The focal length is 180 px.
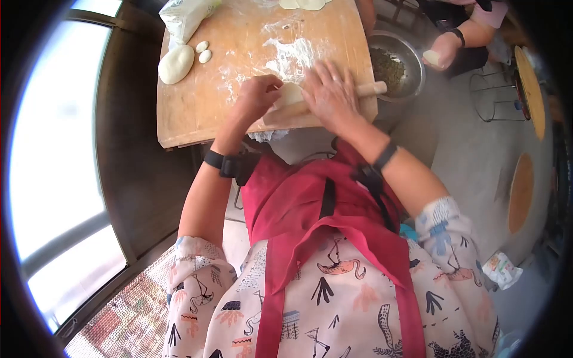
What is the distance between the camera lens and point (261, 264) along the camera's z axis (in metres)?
0.22

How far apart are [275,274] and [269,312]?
2.08 inches

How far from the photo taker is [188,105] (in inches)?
16.11

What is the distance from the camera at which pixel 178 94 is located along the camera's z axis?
1.330 feet

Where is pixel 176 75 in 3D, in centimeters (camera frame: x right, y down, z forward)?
(-31.0, -28.9, 36.4)

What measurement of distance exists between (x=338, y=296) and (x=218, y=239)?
222 mm

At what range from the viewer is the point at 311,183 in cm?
42.2

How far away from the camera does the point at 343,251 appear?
0.695ft

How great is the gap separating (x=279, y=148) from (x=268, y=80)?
658 mm

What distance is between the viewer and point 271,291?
17.1cm

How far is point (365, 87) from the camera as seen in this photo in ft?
1.04

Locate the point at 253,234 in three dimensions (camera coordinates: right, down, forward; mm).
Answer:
(-87, 124, 415)

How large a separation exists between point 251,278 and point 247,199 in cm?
28.5

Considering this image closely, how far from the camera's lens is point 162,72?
1.176 ft

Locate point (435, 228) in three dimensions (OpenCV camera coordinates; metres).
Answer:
(0.198, 0.064, 0.188)

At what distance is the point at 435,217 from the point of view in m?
0.20

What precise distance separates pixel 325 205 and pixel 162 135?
1.650 ft
